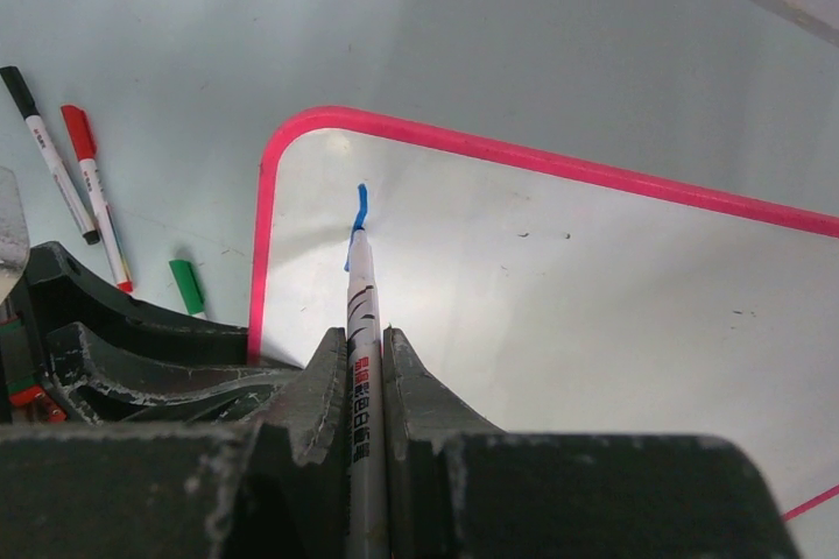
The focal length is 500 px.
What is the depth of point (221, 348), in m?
0.22
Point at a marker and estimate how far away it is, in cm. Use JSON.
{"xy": [11, 75], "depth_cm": 35.4}
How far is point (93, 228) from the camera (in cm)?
35.6
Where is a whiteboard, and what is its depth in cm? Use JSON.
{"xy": [618, 302], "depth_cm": 20.7}
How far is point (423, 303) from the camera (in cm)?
21.1
